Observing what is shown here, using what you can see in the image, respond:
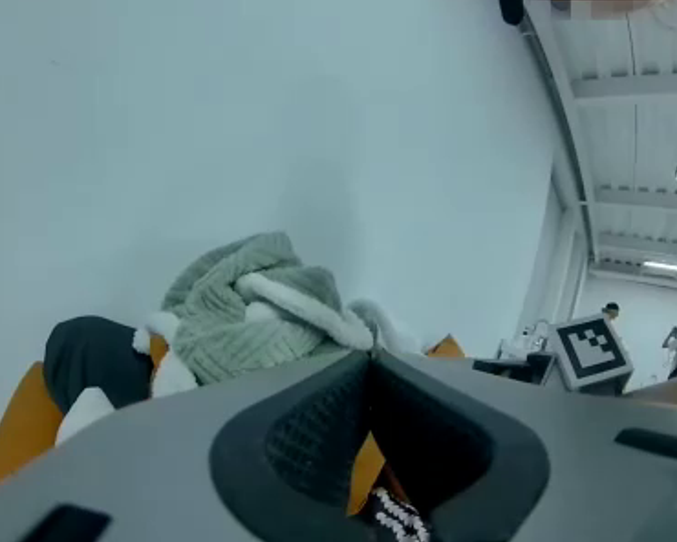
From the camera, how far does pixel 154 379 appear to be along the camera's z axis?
36.8cm

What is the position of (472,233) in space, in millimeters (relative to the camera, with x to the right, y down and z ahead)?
(594, -153, 1132)

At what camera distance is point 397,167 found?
776 millimetres

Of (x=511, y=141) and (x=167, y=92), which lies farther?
(x=511, y=141)

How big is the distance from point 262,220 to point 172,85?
0.32m

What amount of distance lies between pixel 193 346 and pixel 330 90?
617 mm

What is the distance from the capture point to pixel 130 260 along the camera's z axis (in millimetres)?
458

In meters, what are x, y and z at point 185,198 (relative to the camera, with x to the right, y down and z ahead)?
(-0.293, -0.128, 0.485)

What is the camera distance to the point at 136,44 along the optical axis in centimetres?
34.2

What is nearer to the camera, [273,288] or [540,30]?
[273,288]

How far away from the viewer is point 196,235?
0.52 meters

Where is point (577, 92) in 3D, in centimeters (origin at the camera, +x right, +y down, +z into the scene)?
(190.1, -135.0, 143.2)

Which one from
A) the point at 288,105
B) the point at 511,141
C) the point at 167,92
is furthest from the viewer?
the point at 511,141

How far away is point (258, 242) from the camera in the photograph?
492 millimetres

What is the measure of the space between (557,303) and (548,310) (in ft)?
0.48

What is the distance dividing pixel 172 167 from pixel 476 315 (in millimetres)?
1387

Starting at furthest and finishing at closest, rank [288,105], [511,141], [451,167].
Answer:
[511,141] > [451,167] > [288,105]

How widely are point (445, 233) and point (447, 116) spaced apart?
451mm

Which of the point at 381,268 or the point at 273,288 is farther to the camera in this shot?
the point at 381,268

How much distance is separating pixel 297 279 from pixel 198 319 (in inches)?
6.58

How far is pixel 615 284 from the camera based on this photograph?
4.15 metres

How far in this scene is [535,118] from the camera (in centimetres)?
146.6

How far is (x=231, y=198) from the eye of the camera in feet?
1.75
